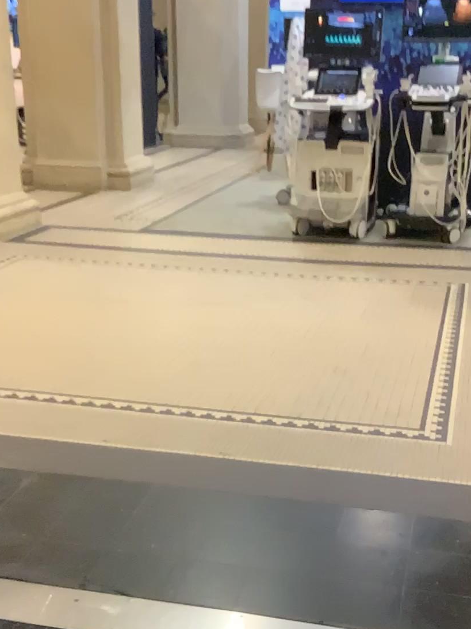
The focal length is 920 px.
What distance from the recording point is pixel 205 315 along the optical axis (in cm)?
474

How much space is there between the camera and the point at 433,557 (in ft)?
8.05

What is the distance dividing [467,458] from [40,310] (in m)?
2.57

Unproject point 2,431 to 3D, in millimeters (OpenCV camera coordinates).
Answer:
(-831, 418, 3281)

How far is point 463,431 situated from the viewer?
128 inches

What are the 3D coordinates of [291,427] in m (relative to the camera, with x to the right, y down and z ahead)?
(0.20, 0.41, 3.32)

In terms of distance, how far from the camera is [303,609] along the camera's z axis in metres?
2.22

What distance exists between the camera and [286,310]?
4.83 metres

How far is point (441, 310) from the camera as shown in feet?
15.7

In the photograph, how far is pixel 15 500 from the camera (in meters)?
2.78

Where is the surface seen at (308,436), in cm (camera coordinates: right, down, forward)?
(26, 43, 325)

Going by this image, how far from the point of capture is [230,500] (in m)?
2.80

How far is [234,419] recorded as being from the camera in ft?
11.1
